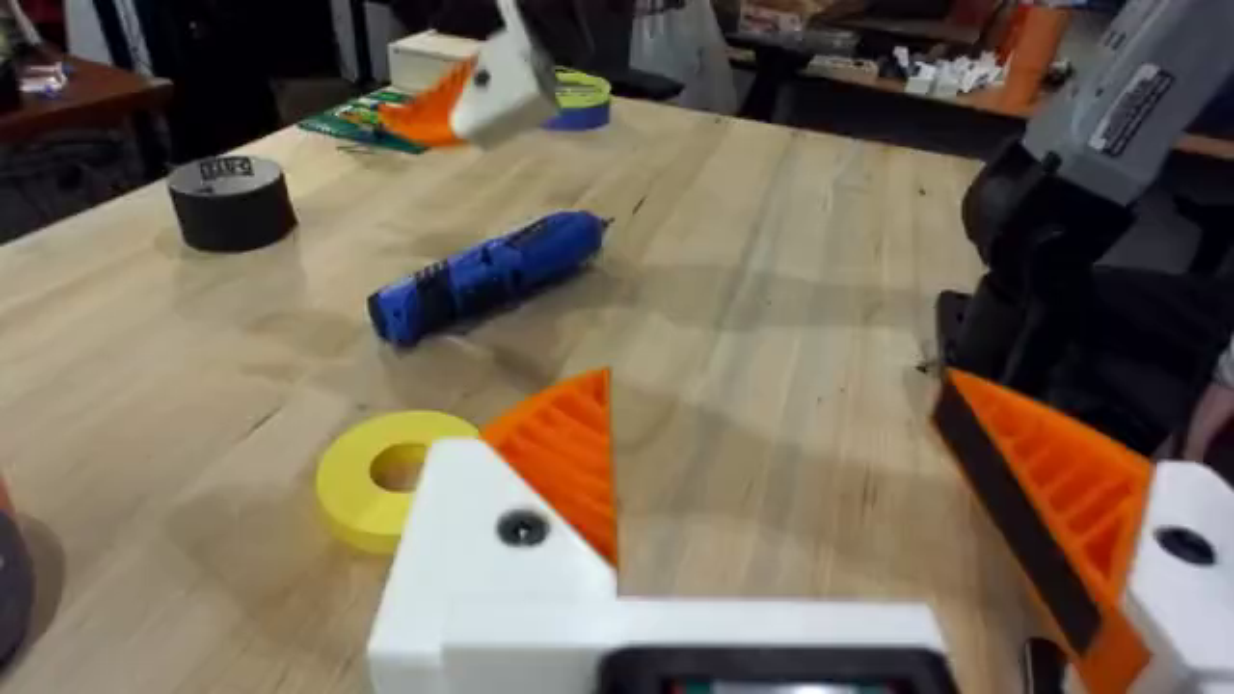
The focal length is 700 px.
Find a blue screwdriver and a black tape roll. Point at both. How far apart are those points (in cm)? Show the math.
Blue screwdriver: pixel (482, 280), depth ~ 49.7 cm
Black tape roll: pixel (230, 199), depth ~ 53.9 cm
Offset in the image plane ~ 21.3 cm
Depth offset = 53.9 - 49.7 = 4.2 cm
Distance = sqrt(offset in the image plane**2 + depth offset**2) = sqrt(21.3**2 + 4.2**2) = 21.7 cm
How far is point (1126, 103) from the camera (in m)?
0.349
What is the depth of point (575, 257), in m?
0.554
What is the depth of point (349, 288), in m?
0.530
